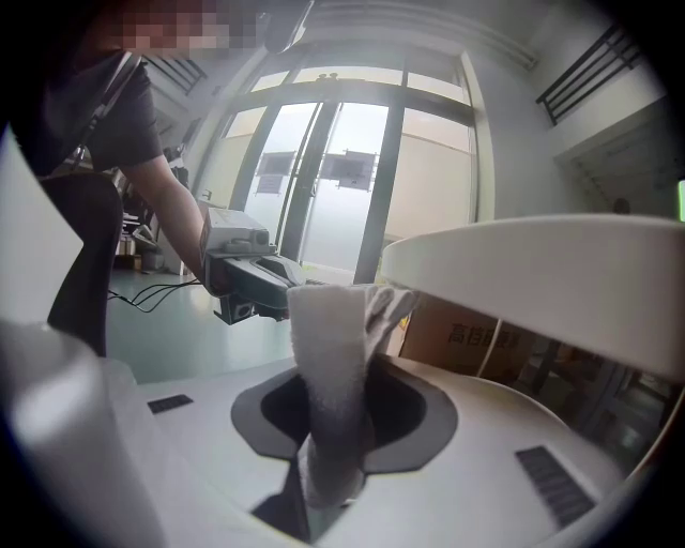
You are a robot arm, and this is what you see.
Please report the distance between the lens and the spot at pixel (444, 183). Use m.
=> 1.42
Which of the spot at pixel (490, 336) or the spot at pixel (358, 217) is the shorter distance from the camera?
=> spot at pixel (490, 336)
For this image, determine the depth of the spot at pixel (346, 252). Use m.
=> 1.55
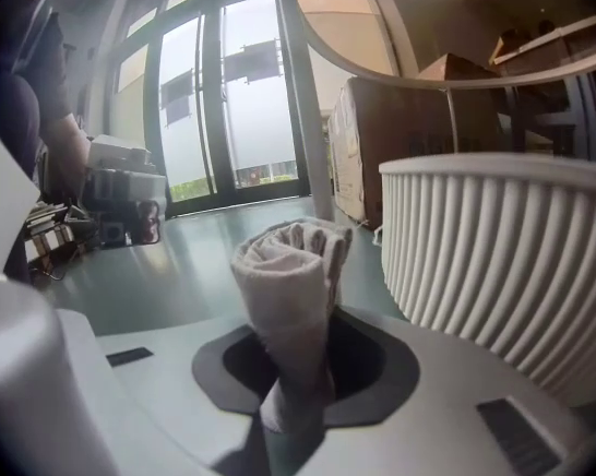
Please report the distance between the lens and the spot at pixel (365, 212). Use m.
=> 0.50
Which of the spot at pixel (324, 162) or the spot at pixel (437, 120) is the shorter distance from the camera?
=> spot at pixel (324, 162)
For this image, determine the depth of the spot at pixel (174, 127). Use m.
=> 1.28
